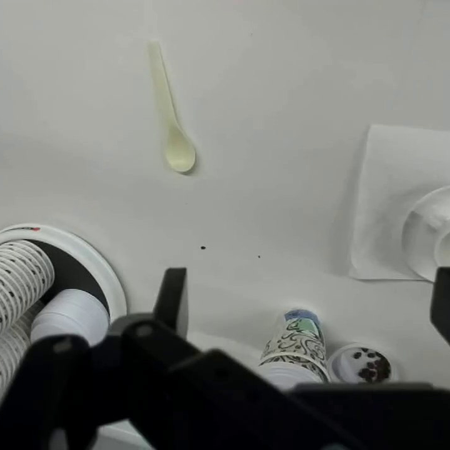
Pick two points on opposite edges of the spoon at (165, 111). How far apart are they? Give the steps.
Physical size ≈ 12.7 cm
Edges: (150, 66), (186, 174)
Apparent size = √((186 - 150)² + (174 - 66)²) = 114 px
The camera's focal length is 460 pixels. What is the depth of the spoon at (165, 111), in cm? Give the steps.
Depth = focal length × physical size / apparent size = 460 × 12.7 / 114 = 51.2 cm
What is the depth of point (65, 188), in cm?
60.1
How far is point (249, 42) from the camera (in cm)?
47.7
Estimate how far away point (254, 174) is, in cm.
53.4
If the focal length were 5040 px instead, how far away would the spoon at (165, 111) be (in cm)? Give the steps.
Depth = focal length × physical size / apparent size = 5040 × 12.7 / 114 = 561.5 cm
